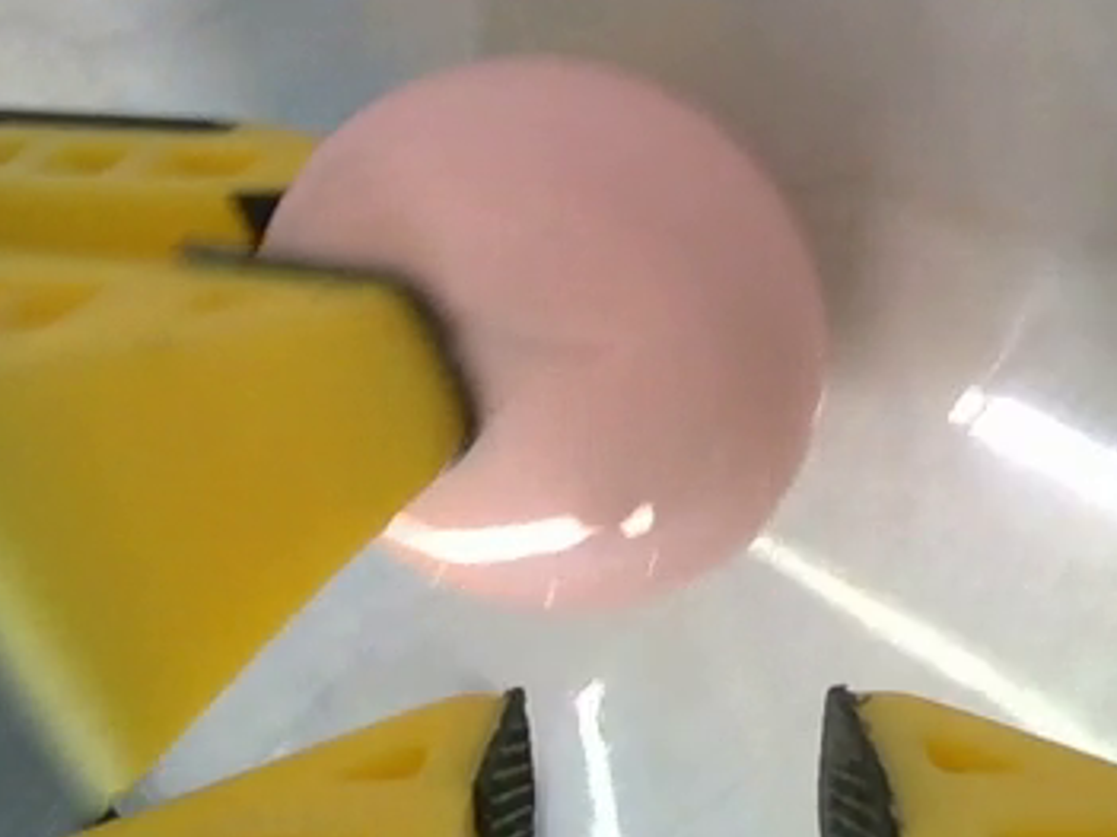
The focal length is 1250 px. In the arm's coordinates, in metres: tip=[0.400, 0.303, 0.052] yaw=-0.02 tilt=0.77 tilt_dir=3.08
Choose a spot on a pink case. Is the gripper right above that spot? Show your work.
Pink case: at (590, 319)
Spot straight below the gripper: (944, 541)
Error right in the picture ~ -0.016 m
Error up in the picture ~ 0.029 m
Picture right, in the arm's axes = (cos(yaw), sin(yaw)) = (cos(-0.02), sin(-0.02)) = (1.000, -0.020)
Picture up, in the arm's axes = (-sin(yaw), cos(yaw)) = (0.020, 1.000)
Move = error right * picture right + error up * picture up = -0.016 * (1.000, -0.020) + 0.029 * (0.020, 1.000) = (-0.015, 0.029) m
Target = tip + move = (0.400, 0.303) + (-0.015, 0.029) = (0.385, 0.332) m
Distance to move = sqrt((-0.015)**2 + 0.029**2) = 0.033 m
Lined up (within 0.02 m)? 0.033 >= 0.02, so no
